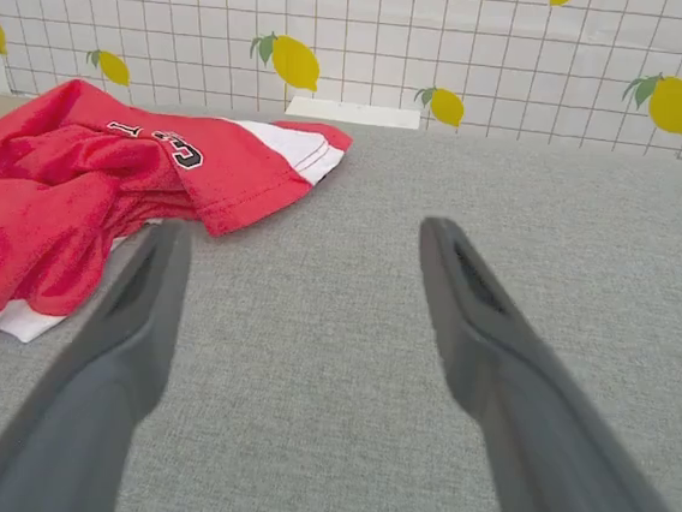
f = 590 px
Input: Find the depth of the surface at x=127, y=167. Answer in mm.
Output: 304 millimeters
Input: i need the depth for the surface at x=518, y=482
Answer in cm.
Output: 7.1 centimeters
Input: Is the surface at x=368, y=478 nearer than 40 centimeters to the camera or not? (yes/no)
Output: yes
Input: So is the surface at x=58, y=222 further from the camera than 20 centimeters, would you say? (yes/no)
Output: yes
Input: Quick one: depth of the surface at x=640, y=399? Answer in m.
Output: 0.261 meters
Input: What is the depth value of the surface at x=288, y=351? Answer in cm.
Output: 26.8 centimeters
